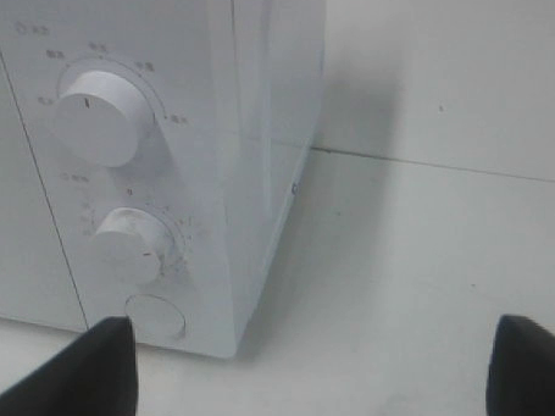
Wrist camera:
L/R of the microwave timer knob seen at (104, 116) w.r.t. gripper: left
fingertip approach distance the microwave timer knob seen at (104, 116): 14 centimeters
